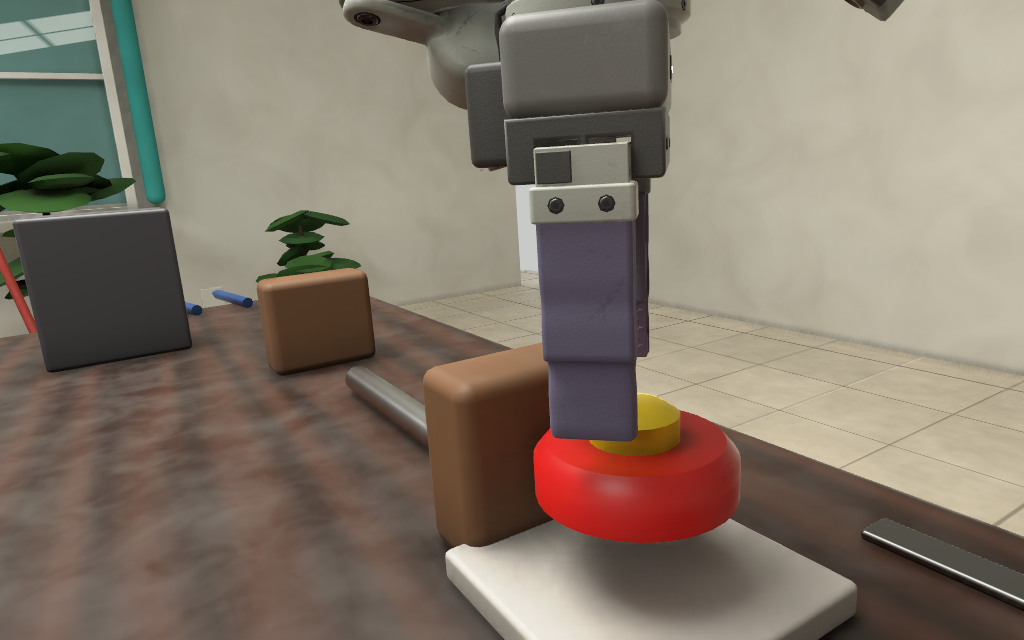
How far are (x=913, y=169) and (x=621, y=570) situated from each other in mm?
3135

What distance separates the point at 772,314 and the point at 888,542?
348.0cm

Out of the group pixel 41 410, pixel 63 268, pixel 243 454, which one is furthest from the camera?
pixel 63 268

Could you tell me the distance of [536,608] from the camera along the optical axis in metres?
0.248

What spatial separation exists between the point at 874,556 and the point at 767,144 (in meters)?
3.463

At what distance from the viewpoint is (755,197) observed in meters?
3.507

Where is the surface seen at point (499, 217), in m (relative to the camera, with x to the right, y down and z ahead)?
(-0.097, -0.799, 5.099)

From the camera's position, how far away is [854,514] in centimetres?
32.6

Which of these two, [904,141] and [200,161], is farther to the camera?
[200,161]

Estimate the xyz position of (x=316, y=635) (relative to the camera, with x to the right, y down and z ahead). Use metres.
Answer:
(-0.079, 0.127, 0.263)

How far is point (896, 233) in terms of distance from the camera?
2.914m

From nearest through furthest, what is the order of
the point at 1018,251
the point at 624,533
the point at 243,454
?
the point at 624,533 < the point at 243,454 < the point at 1018,251

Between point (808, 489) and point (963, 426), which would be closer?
point (808, 489)

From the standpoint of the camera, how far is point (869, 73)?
2896 millimetres

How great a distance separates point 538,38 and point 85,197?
130.78 inches

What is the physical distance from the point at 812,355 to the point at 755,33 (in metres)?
1.664

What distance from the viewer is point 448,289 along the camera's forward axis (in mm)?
4963

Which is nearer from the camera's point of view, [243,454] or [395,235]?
[243,454]

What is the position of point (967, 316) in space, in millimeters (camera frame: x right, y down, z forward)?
(1897, -15, 2726)

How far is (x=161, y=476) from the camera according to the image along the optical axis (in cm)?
41.9

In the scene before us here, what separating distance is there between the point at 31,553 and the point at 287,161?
4207mm

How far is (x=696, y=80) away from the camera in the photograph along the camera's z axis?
146.02 inches

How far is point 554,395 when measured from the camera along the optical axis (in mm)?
216
